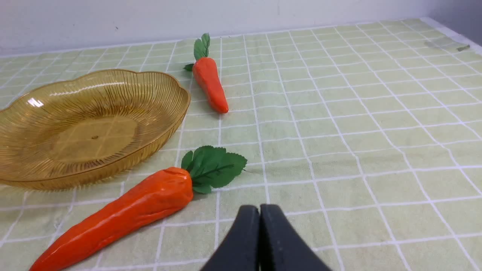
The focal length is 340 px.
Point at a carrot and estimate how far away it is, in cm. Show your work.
Position in the image: (161, 195)
Edge pixels: (125, 193), (143, 225)
Span in the image = √((143 - 125)² + (225 - 193)²) = 37 px
Actual span ≈ 3.2 cm
Depth = focal length · actual span / span in the image = 340 · 3.2 / 37 = 29.4 cm
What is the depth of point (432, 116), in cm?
41.4
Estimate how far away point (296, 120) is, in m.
0.431
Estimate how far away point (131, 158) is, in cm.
34.1
